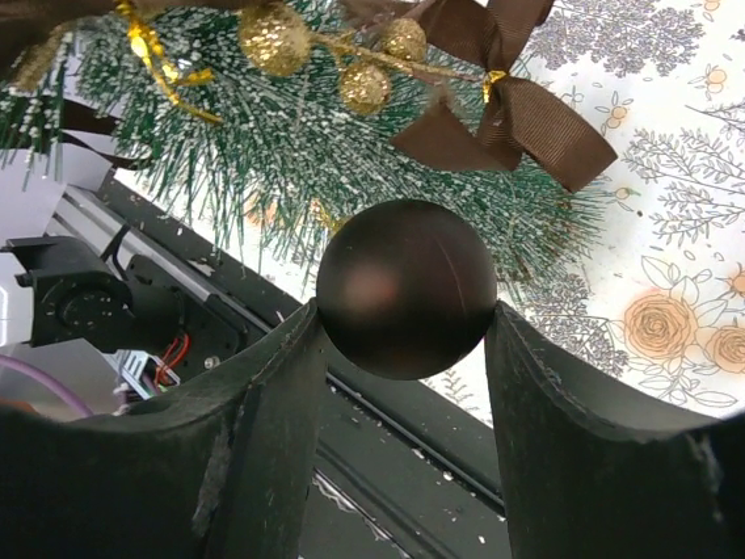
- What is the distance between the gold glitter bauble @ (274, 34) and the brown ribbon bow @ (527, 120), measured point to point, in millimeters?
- 96 millimeters
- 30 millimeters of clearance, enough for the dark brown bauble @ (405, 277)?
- nope
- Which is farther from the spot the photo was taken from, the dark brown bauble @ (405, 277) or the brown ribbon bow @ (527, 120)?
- the brown ribbon bow
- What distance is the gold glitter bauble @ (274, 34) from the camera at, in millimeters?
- 106 millimeters
